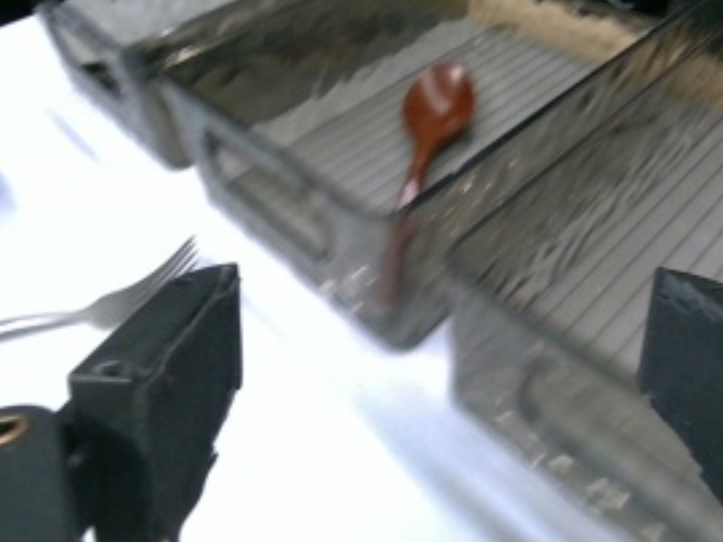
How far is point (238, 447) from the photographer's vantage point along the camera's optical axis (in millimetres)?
216

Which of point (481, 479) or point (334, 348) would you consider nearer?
point (481, 479)

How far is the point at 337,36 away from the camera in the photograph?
12.60 inches

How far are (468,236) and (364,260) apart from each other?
0.157ft

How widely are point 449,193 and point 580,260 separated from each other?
97 millimetres

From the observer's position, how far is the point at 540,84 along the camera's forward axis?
353 mm

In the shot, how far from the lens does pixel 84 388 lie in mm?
62

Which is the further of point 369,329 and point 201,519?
point 369,329

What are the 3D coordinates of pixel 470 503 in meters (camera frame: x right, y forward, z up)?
(0.036, 0.192, -0.077)

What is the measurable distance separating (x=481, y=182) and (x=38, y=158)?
0.938 feet

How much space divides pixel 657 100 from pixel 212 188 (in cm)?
20.8

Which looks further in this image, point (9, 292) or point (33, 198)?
point (33, 198)

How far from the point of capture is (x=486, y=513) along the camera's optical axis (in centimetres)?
19.0

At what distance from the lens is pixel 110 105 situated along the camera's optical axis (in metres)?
0.35

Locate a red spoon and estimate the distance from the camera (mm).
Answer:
[436,108], 317 mm

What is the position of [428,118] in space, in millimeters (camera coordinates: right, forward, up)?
(37, 314, 83)

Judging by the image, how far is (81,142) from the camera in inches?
14.28

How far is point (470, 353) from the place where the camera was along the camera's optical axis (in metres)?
0.18
